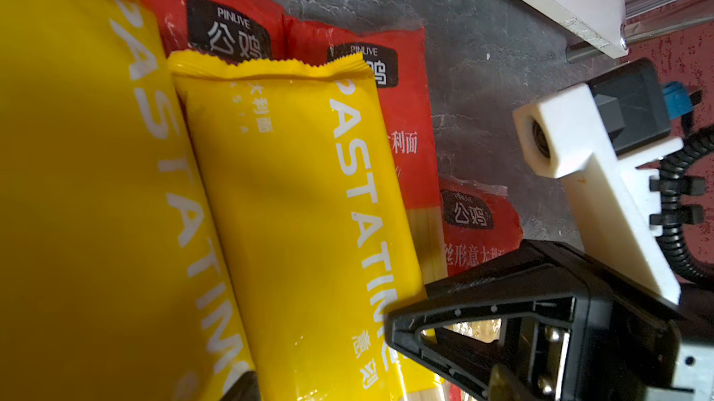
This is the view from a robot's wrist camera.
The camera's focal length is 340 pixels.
Operator: If the image were mistakenly rotated 180 degrees, which side of centre would the red spaghetti pack at (214, 17) land on, left or right?
Robot: right
Operator: If the robot collected items in top-down order as shown in the photo, which of the red spaghetti pack at (214, 17) or the glossy yellow spaghetti pack at (75, 347) would be collected later?
Robot: the glossy yellow spaghetti pack
